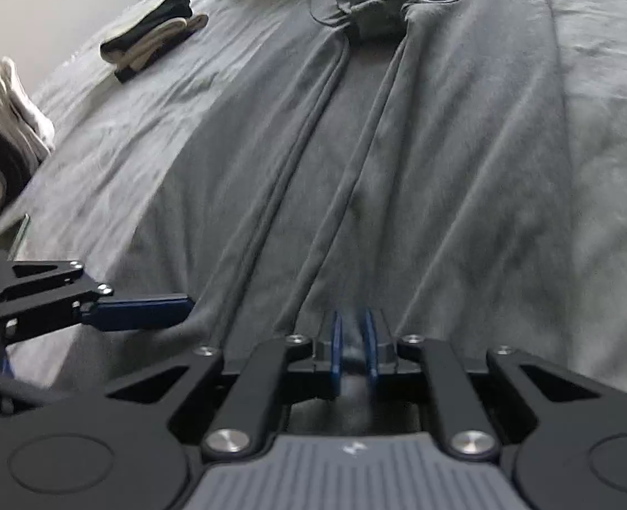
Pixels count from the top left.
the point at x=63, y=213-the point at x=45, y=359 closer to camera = the point at x=45, y=359
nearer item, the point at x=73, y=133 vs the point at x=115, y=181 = the point at x=115, y=181
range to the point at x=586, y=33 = 0.203 m
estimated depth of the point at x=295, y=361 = 0.102 m
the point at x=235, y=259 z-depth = 0.212 m
